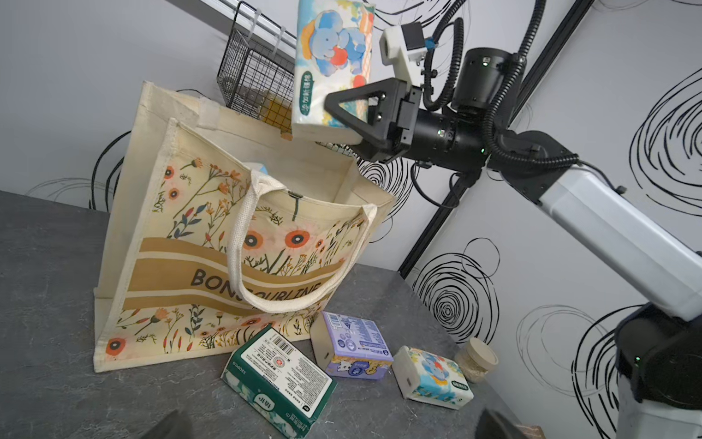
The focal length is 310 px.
Comparing the spot at [300, 275] and the elephant-print tissue pack located at [329, 57], the more distant object is the spot at [300, 275].
The camera depth at the purple pack located at [351, 348] is 53.2 centimeters.
Of the dark green pack located at [278, 382] and the spot at [642, 217], the camera is closer to the spot at [642, 217].
The spot at [337, 150] is farther from the camera than the spot at [293, 276] by 15.5 centimeters.
The camera sees the canvas bag located at [202, 271] at a depth of 37.8 centimeters.
The z-distance from the camera to the spot at [395, 332] is 76.6 centimeters.
The range from the camera to the spot at [305, 189] is 55.6 centimeters.
The segment joining the dark green pack located at [278, 382] and the canvas bag located at [202, 271] has a length of 17.2 centimeters.
